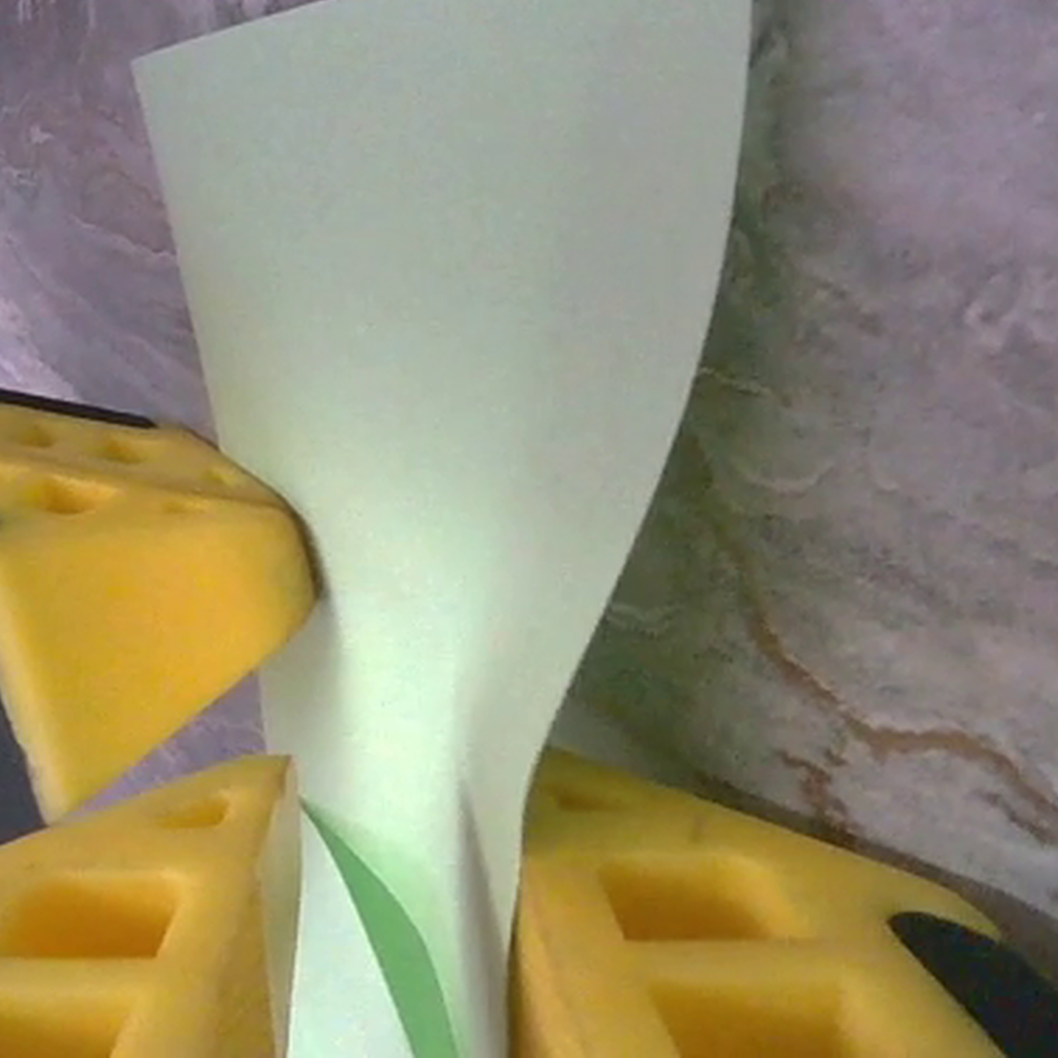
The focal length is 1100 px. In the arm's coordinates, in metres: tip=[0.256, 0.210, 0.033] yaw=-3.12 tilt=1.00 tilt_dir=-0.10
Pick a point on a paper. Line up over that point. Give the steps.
Paper: at (447, 181)
Where the gripper would land: (516, 742)
Gap right in the image ~ -0.013 m
Gap up in the image ~ 0.049 m
Image right, in the arm's axes = (cos(yaw), sin(yaw)) = (cos(-3.12), sin(-3.12)) = (-1.000, -0.022)
Image up, in the arm's axes = (-sin(yaw), cos(yaw)) = (0.022, -1.000)
Move = gap right * image right + gap up * image up = -0.013 * (-1.000, -0.022) + 0.049 * (0.022, -1.000) = (0.014, -0.049) m
New position = tip + move = (0.256, 0.210) + (0.014, -0.049) = (0.270, 0.161) m
Distance to move = sqrt(0.014**2 + (-0.049)**2) = 0.051 m
Lined up before the move (within 0.02 m)? 0.051 >= 0.02, so no
